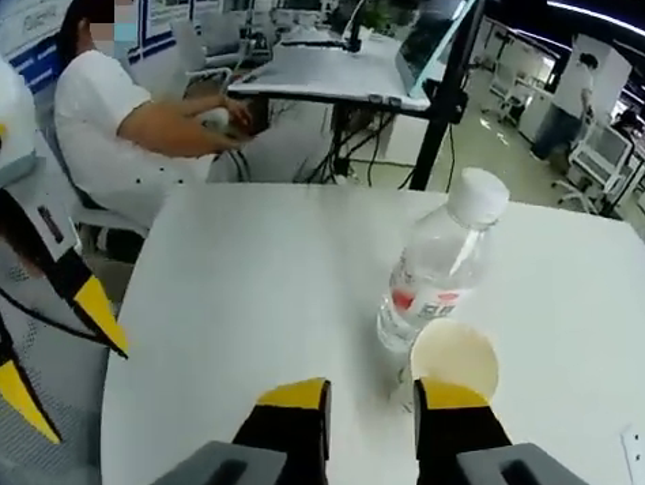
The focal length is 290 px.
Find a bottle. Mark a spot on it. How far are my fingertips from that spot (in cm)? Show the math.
Where the fingertips would meet: pixel (388, 369), depth ≈ 12.8 cm
Bottle: pixel (440, 267), depth ≈ 17.2 cm
Ahead = object depth - fingertip depth = 17.2 - 12.8 = 4.4 cm
Right of the fingertips ≈ 3.5 cm
Down from the fingertips ≈ -4.6 cm
Total distance = sqrt(ahead^2 + right^2 + down^2) = sqrt(4.4^2 + 3.5^2 + (-4.6)^2) = 7.3 cm
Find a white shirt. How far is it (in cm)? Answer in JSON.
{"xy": [128, 179], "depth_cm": 43.7}
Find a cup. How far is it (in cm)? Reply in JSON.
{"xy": [449, 352], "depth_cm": 19.2}
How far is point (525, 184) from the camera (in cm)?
236.7
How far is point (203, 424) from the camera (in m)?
0.176
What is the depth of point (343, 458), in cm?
18.4
